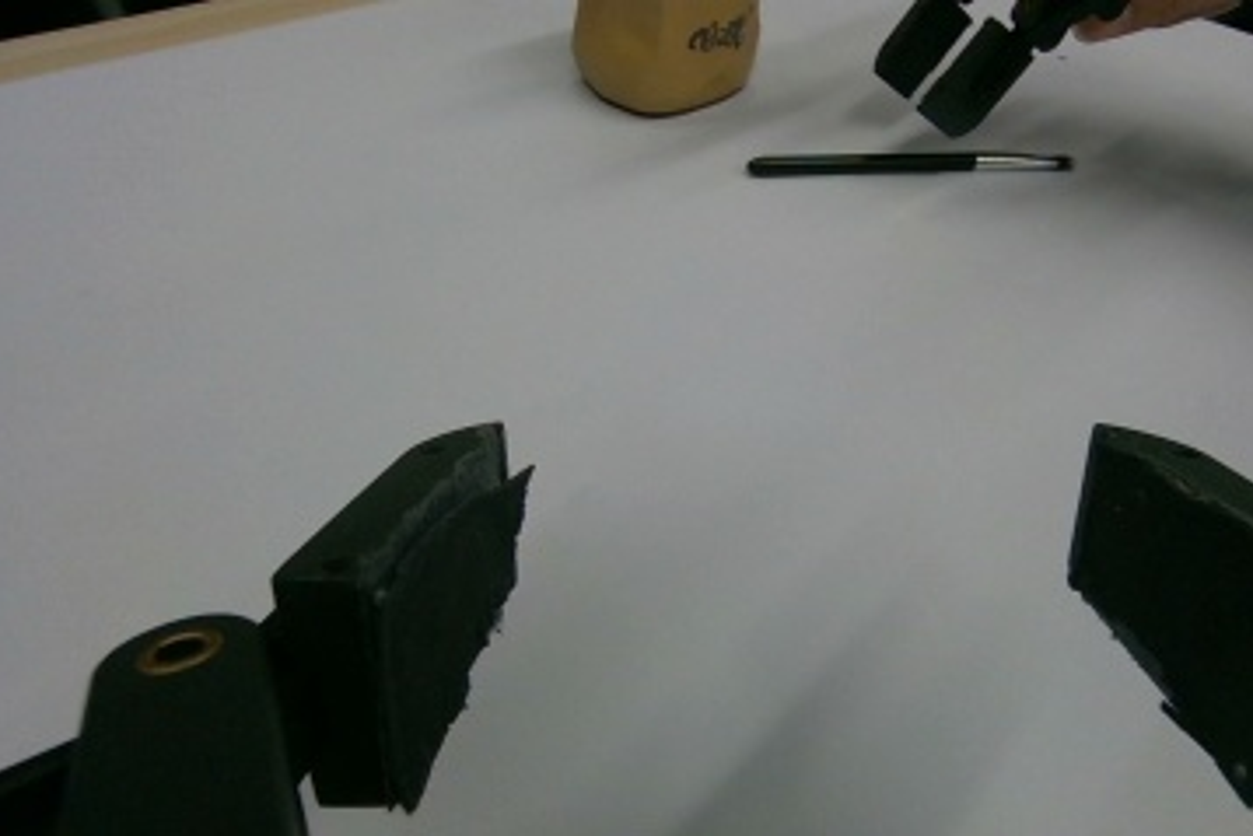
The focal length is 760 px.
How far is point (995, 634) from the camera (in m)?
0.187
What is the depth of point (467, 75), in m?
0.343
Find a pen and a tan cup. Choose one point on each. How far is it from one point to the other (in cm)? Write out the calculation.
Pen: pixel (904, 162), depth ≈ 32.4 cm
Tan cup: pixel (663, 50), depth ≈ 31.1 cm
Difference across the image ≈ 11.0 cm
Depth difference = 32.4 - 31.1 = 1.3 cm
Straight-line distance = √(difference across the image² + depth difference²) = √(11.0² + 1.3²) = 11.1 cm
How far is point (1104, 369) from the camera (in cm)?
25.7
